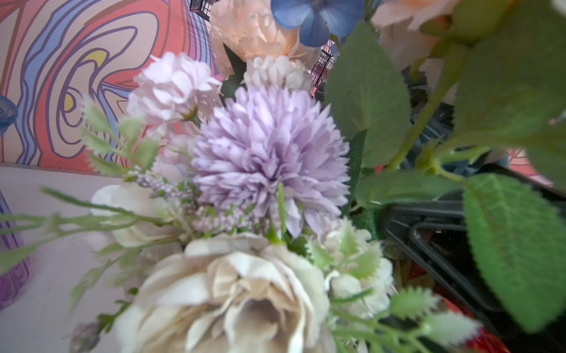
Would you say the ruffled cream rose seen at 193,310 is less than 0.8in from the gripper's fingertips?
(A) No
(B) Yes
(A) No
